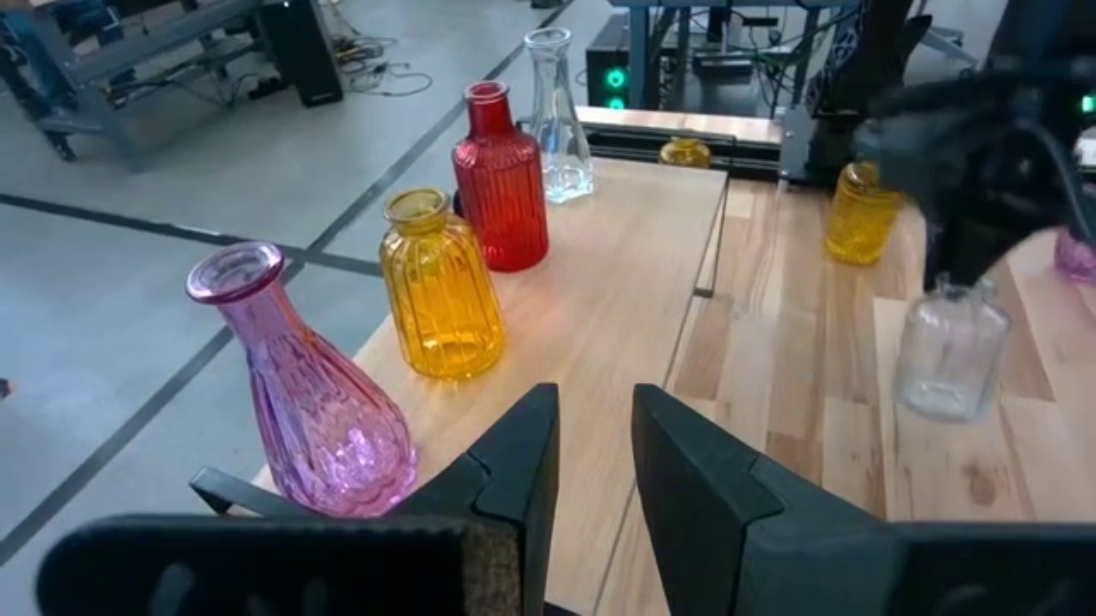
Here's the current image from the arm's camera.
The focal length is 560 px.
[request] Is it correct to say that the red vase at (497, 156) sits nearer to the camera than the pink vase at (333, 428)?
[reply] no
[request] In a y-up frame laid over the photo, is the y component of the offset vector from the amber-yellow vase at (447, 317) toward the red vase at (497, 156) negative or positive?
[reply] positive
